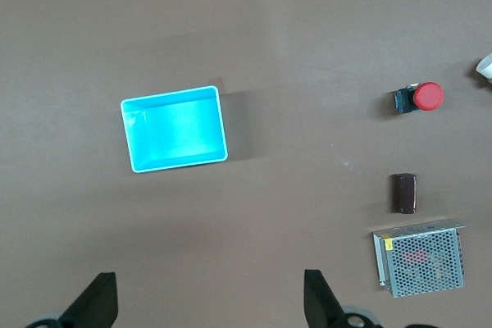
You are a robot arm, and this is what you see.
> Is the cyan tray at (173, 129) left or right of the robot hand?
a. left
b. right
a
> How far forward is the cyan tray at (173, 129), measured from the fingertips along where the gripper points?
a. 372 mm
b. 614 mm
a
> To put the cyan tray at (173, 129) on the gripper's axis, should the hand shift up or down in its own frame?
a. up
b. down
a
